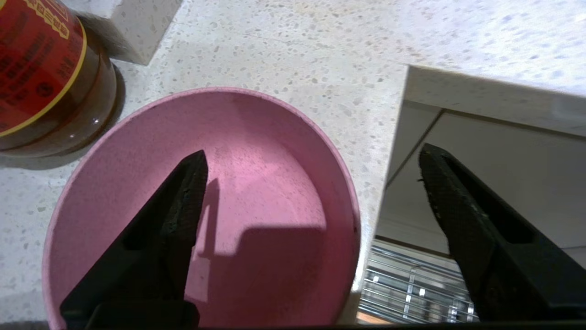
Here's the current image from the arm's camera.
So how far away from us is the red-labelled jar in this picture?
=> Around 14.9 cm
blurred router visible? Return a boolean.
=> False
